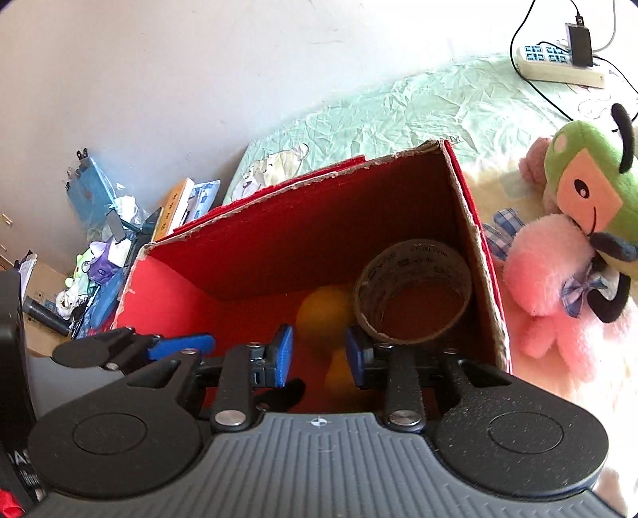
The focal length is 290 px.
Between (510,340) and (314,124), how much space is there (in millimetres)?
457

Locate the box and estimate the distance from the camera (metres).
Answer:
(475, 239), 0.100 metres

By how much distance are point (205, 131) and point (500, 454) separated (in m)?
0.658

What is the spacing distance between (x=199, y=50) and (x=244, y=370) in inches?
22.01

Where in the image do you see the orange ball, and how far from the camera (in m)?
(323, 315), 0.199 m

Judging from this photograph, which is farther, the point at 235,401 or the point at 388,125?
the point at 388,125

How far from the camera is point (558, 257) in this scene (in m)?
0.128

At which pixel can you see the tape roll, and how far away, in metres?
(415, 291), 0.224 metres

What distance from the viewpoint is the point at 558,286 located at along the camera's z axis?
12.7 centimetres

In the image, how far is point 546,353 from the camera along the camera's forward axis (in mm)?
151

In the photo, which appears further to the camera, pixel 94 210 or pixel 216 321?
pixel 94 210

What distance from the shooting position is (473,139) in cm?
29.1

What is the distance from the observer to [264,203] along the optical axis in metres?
0.190

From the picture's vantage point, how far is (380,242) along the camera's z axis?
211 millimetres

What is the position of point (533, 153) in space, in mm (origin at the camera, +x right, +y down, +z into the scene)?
(185, -89, 195)

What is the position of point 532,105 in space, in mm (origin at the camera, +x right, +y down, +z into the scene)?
(275, -195, 270)

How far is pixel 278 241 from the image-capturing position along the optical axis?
0.223m

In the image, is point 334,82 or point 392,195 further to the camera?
point 334,82

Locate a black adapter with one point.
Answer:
[580, 46]

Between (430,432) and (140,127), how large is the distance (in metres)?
0.716

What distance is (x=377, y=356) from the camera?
0.308 ft
